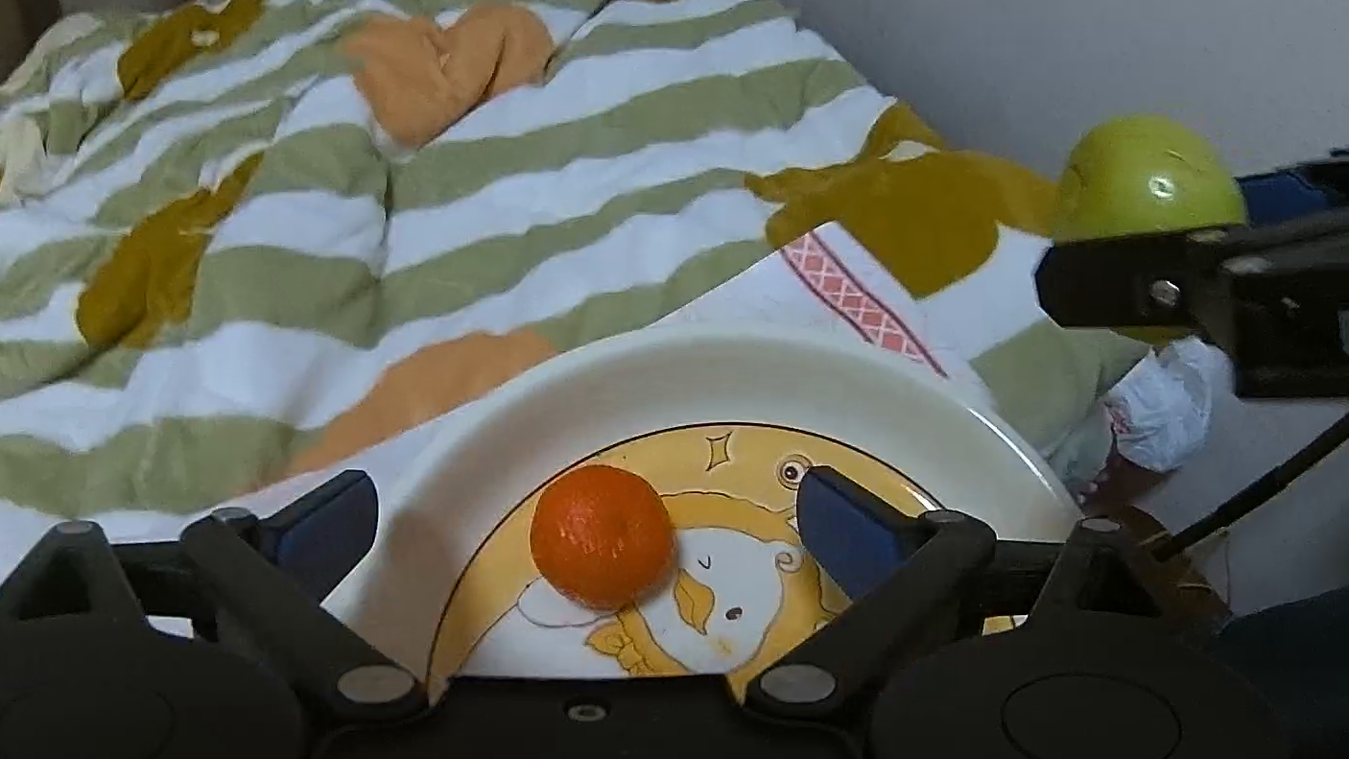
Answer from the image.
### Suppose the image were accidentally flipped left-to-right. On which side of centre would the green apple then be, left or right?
left

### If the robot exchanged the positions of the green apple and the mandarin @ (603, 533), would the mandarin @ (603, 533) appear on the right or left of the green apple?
right

